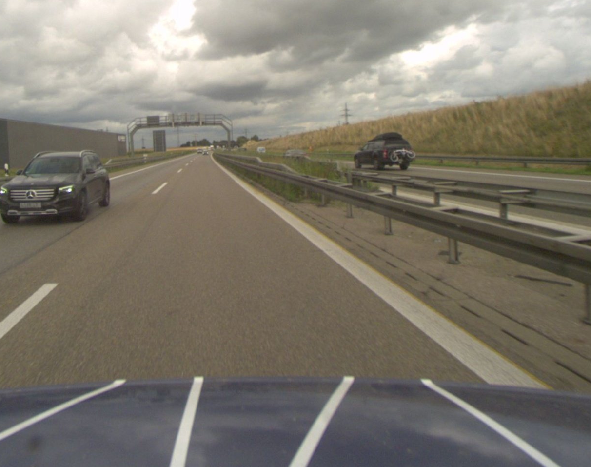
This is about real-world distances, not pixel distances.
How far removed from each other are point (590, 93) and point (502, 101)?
30.7 feet

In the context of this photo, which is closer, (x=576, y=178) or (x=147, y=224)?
(x=147, y=224)

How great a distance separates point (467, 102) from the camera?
170ft

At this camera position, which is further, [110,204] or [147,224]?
[110,204]

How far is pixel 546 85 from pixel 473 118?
7.06 meters

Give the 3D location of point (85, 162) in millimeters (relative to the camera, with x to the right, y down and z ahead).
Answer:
(-5461, -1736, 10481)

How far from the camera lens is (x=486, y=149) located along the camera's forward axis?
1544 inches

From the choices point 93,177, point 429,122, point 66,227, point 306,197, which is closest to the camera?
point 66,227

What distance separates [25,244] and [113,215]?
3572mm

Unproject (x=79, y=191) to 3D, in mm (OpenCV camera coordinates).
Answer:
(-4905, -876, 9252)

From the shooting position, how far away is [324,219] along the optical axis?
1071cm

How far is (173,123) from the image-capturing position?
5891cm

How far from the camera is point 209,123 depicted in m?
59.8

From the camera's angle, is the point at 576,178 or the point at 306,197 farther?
the point at 576,178

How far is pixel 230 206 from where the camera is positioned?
13082 millimetres

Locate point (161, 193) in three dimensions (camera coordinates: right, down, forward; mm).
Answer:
(-5425, -1504, 16970)

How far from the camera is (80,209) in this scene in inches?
369

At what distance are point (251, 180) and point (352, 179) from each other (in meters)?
10.1

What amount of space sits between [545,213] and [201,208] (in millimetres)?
8354

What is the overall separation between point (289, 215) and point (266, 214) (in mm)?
559

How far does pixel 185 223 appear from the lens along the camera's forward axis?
33.5ft

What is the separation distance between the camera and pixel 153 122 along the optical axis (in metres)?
58.7

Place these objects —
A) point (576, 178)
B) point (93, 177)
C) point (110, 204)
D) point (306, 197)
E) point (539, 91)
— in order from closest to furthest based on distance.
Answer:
1. point (93, 177)
2. point (110, 204)
3. point (306, 197)
4. point (576, 178)
5. point (539, 91)
